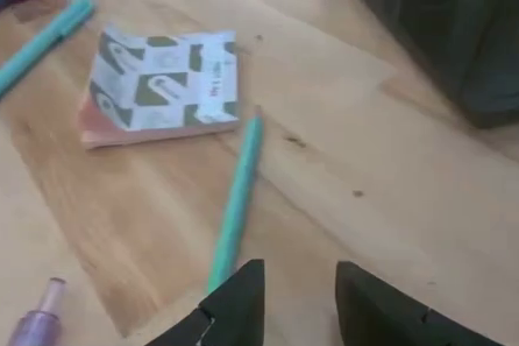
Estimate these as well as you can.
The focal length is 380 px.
If an object sitting exactly at the photo's centre swapped places with the patterned packet seen at x=162, y=84, which way would that object move, right or left?
left
If each half of the frame held a separate inventory, which half's inventory, left or right, would be missing the patterned packet seen at x=162, y=84?
right
